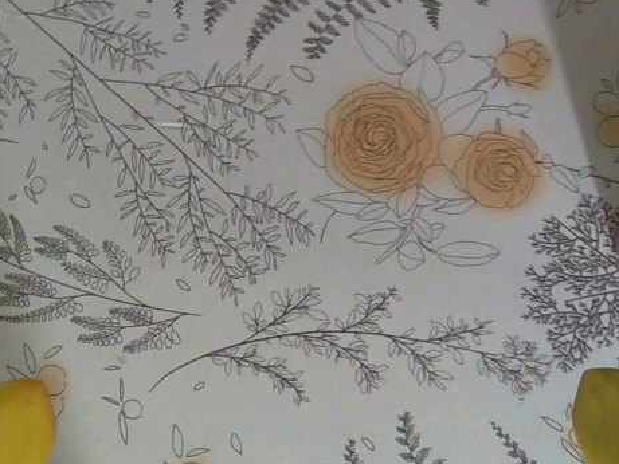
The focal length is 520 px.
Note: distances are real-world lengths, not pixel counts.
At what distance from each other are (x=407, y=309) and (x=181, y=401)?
81mm

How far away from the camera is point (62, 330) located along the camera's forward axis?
0.178m

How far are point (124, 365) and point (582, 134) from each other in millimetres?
175

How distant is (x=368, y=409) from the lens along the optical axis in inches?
6.83

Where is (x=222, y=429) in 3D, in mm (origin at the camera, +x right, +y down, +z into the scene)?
(-29, 65, 174)

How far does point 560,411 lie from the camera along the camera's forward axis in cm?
17.2

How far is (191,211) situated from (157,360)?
0.169 feet

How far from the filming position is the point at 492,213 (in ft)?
0.583

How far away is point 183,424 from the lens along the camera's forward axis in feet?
0.573

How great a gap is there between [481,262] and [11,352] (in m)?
0.163

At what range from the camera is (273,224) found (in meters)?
0.179

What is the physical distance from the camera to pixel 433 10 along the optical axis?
0.185 metres

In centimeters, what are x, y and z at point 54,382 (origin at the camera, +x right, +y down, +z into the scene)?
(-8.6, 5.1, 17.7)

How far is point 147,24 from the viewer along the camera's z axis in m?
0.187

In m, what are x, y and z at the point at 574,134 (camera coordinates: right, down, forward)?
(0.091, -0.034, 0.179)

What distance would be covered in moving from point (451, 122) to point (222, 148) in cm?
8.1

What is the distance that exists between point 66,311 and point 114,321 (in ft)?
0.057

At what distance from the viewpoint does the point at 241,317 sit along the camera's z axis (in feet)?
0.581
